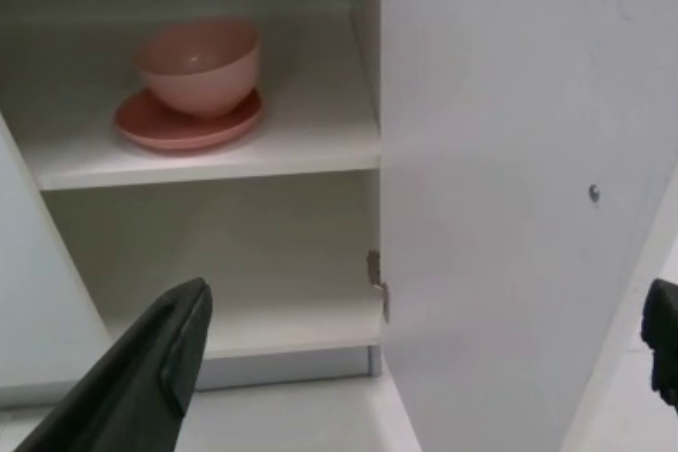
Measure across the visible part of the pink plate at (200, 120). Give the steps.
Actual size ≈ 16.6 cm
Endpoints: (115, 119), (256, 121)
Size in pixels = sqrt((256 - 115)^2 + (121 - 119)^2) = 141 px
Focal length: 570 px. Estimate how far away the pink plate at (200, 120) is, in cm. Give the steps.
Distance from the camera = focal length * actual size / size in pixels = 570 * 16.6 / 141 = 67.1 cm
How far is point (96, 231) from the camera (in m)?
0.987
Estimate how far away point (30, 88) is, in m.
0.757
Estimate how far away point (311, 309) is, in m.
0.872
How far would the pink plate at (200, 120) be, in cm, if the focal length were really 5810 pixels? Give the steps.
Distance from the camera = focal length * actual size / size in pixels = 5810 * 16.6 / 141 = 684.0 cm
